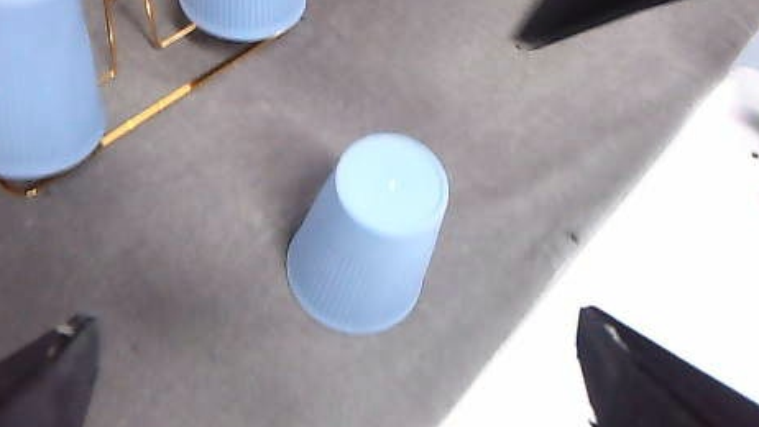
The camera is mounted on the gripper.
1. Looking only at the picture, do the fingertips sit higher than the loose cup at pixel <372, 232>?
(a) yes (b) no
b
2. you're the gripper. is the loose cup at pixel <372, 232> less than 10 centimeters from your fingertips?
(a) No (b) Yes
a
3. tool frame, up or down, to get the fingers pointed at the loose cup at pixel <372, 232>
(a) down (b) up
a
